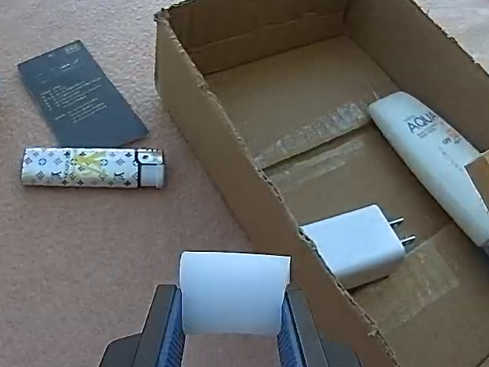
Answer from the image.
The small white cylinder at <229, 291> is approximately 1.0 inches in width.
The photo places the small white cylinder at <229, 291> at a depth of 4.7 inches.
